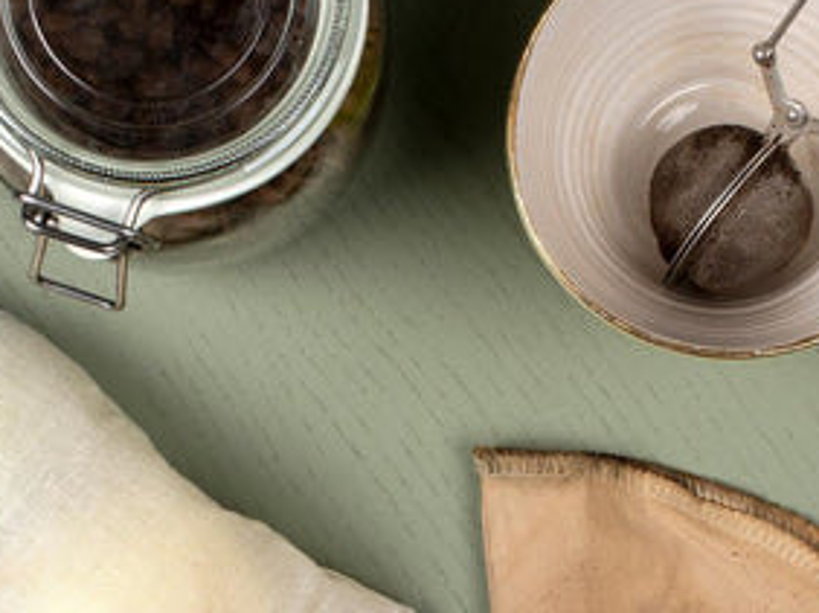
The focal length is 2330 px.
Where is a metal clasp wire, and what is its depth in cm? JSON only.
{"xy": [76, 239], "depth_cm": 51.3}
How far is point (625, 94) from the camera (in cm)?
54.9
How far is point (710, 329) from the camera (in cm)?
54.0
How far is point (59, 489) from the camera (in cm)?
55.8
